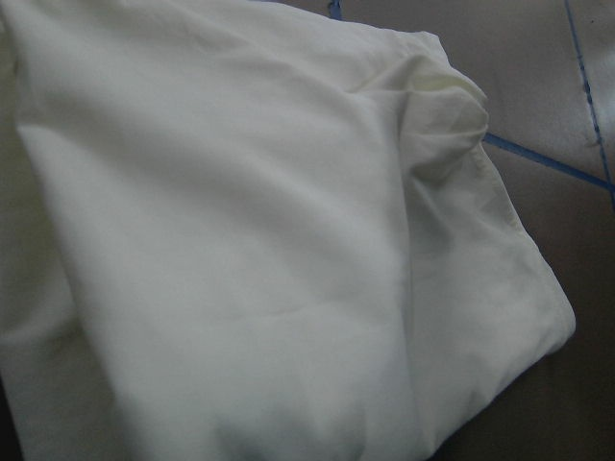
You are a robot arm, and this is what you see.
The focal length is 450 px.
Identify the one closer to the camera: the point at (552, 216) or the point at (50, 372). -> the point at (50, 372)
What is the depth value of the point at (315, 124), in mm? -> around 242 mm
which is nearer, the point at (118, 27) or the point at (563, 247) -> the point at (118, 27)
